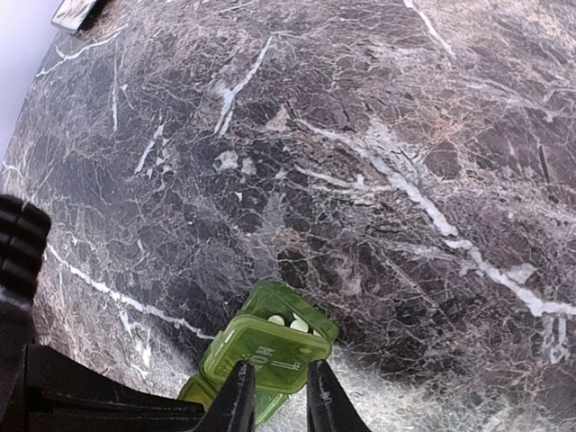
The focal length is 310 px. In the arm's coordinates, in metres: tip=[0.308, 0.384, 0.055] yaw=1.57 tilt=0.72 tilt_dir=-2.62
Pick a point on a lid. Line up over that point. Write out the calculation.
Lid: at (281, 351)
Where the gripper would land: (295, 362)
Gap right in the image ≈ -0.005 m
Gap up in the image ≈ 0.004 m
Image right, in the arm's axes = (cos(yaw), sin(yaw)) = (cos(1.57), sin(1.57)) = (0.001, 1.000)
Image up, in the arm's axes = (-sin(yaw), cos(yaw)) = (-1.000, 0.001)
Move = gap right * image right + gap up * image up = -0.005 * (0.001, 1.000) + 0.004 * (-1.000, 0.001) = (-0.004, -0.005) m
Goal = tip + move = (0.308, 0.384) + (-0.004, -0.005) = (0.304, 0.379) m
Distance to move = sqrt((-0.004)^2 + (-0.005)^2) = 0.006 m
Lined up to begin with (within 0.02 m)? 0.006 < 0.02, so yes
